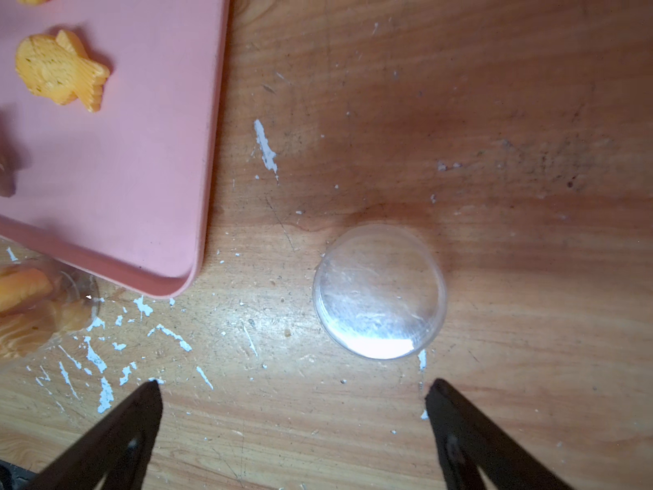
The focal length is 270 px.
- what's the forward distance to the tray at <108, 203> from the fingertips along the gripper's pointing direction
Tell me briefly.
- 12 cm in the pointing direction.
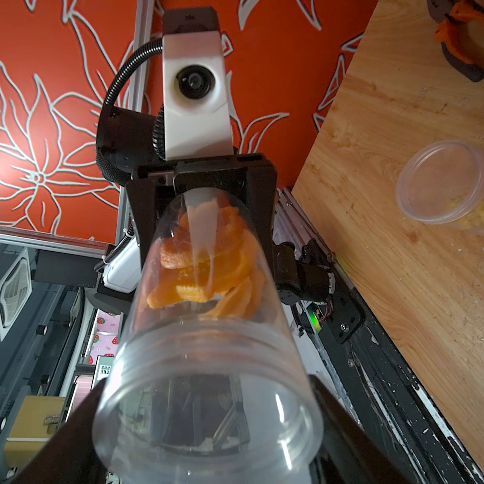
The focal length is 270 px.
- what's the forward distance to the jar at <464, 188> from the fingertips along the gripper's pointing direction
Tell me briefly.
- 14 cm in the pointing direction.
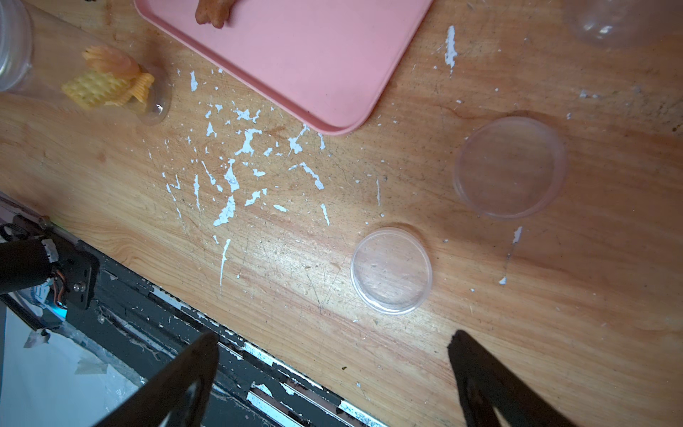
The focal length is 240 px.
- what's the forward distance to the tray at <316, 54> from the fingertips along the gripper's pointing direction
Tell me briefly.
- 18 cm in the pointing direction.
